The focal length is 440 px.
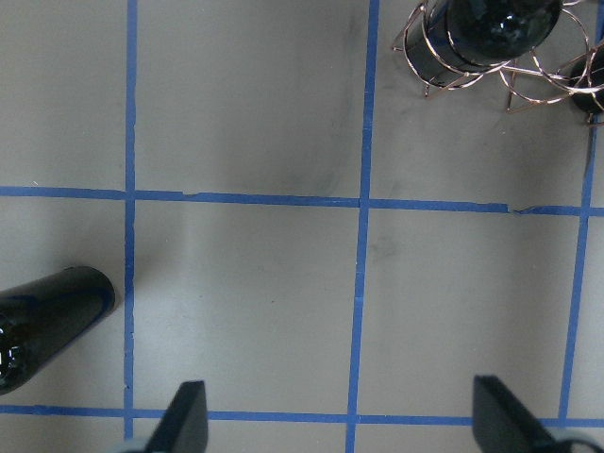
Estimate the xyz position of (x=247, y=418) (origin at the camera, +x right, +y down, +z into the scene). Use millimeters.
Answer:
(-66, 215, 480)

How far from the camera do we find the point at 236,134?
17.65 inches

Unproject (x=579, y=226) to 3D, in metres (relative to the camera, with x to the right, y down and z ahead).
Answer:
(0.292, 0.004, 0.467)

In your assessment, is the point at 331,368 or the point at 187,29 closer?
the point at 187,29

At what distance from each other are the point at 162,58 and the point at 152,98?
4.1cm

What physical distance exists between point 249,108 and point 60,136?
19.5 cm

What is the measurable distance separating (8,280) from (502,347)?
0.537 meters

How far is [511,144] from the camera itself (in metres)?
0.456

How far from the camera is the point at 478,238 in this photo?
1.526 ft

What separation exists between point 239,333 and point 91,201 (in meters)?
0.208

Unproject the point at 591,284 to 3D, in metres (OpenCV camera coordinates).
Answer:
(0.309, 0.066, 0.473)

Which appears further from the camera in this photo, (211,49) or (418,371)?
(418,371)

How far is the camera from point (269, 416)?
1.577ft

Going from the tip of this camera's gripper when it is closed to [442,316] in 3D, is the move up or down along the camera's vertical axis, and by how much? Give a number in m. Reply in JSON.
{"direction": "down", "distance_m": 0.041}

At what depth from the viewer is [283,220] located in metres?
0.459

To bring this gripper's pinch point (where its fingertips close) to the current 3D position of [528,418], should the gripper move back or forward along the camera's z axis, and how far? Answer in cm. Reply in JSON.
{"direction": "back", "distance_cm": 4.4}

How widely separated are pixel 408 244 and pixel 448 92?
164 millimetres

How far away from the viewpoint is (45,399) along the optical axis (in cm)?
47.3

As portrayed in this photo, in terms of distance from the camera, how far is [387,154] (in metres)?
0.454

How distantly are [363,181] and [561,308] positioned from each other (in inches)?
10.16

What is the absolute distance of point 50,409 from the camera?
0.474 meters

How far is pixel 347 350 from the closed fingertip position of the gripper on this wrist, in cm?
32.6

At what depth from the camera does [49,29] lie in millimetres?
433

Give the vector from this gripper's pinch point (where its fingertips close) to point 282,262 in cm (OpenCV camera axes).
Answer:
(-3.7, -1.8, 30.3)
